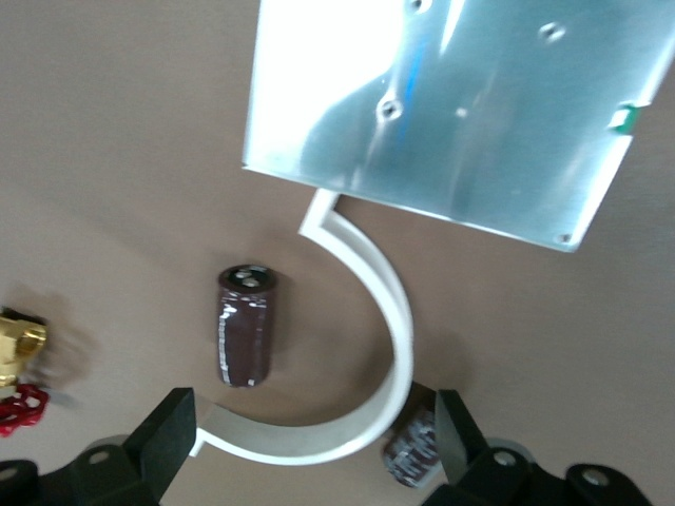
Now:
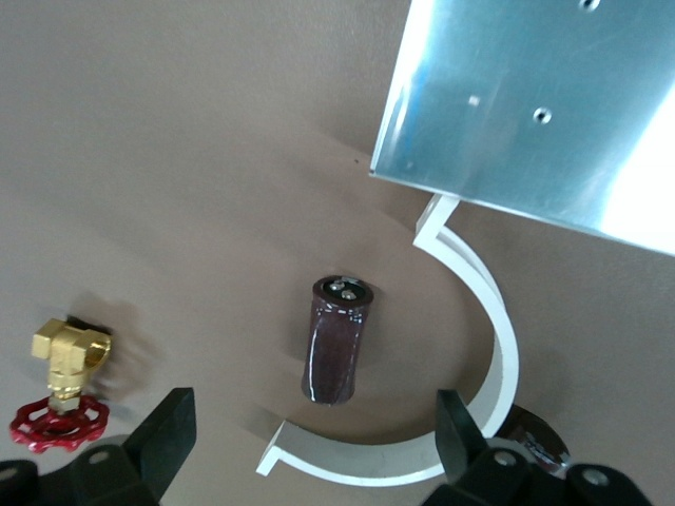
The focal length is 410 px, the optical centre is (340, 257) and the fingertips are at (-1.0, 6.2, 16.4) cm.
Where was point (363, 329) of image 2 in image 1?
[274, 315]
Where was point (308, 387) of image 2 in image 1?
[220, 371]
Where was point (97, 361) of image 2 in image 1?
[31, 350]
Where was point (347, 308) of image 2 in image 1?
[250, 295]
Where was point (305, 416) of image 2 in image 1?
[231, 400]
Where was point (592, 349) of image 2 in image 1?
[489, 331]
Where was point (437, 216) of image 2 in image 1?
[318, 207]
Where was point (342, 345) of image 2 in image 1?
[248, 330]
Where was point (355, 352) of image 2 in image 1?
[265, 337]
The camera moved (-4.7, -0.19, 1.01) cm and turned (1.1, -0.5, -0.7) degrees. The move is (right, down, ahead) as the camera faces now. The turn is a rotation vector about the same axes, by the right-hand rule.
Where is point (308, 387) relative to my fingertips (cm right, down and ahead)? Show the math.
Match in image 1: (220, 371)
Lens distortion: small
Without the rotation = (220, 371) rotated by (-1.1, 0.5, 0.7) degrees = (222, 378)
Disparity in x = 222 − 308 = -86 px
Pixels from centre = 222 − 340 = -118 px
Depth = (focal length × move right − pixels from centre × move ahead) ÷ disparity = (410 × (-4.7) − (-118) × 1.01) ÷ (-86) = (-1927 − (-119.18)) ÷ (-86) = -1807.82 ÷ (-86) = 21.0 cm
Right of the camera = (x − centre x) × depth ÷ focal length = (308 − 340) × 21.0 ÷ 410 = -1.6 cm
Down from the camera = (y − centre y) × depth ÷ focal length = (387 − 257) × 21.0 ÷ 410 = 6.7 cm
Offset = (right, down, depth) − fingertips = (-1.6, 6.7, 21.0) − (-1.0, 6.2, 16.4) = (-0.6, 0.5, 4.6) cm
Is that point where the fingertips would close? no
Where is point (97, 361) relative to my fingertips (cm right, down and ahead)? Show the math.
Match in image 1: (31, 350)
Lens distortion: small
Without the rotation = (31, 350) rotated by (-1.1, 0.5, 0.7) degrees = (34, 354)
Disparity in x = 34 − 97 = -63 px
Pixels from centre = 34 − 340 = -306 px
Depth = (focal length × move right − pixels from centre × move ahead) ÷ disparity = (410 × (-4.7) − (-306) × 1.01) ÷ (-63) = (-1927 − (-309.06)) ÷ (-63) = -1617.94 ÷ (-63) = 25.7 cm
Right of the camera ≈ -15.4 cm
Down from the camera ≈ 6.6 cm
Offset = (right, down, depth) − fingertips = (-15.4, 6.6, 25.7) − (-1.0, 6.2, 16.4) = (-14.4, 0.4, 9.3) cm
Is that point where the fingertips would close? no
